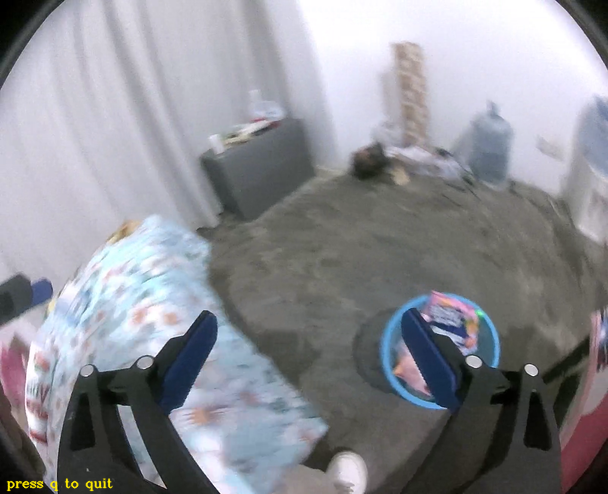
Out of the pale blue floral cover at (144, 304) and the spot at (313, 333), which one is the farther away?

the spot at (313, 333)

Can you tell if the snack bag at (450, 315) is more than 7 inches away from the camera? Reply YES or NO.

YES

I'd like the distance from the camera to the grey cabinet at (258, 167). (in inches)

43.7 inches

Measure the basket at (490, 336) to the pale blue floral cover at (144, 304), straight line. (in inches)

23.3 inches

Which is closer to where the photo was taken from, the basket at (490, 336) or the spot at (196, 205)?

the basket at (490, 336)

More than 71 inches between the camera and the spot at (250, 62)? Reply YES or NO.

NO

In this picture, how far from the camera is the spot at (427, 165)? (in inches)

44.0 inches

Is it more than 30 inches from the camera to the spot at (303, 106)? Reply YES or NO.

YES

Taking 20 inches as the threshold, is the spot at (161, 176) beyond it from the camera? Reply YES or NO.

YES

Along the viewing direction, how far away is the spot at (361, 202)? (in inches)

44.1 inches

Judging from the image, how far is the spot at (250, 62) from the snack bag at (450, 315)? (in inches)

62.0 inches

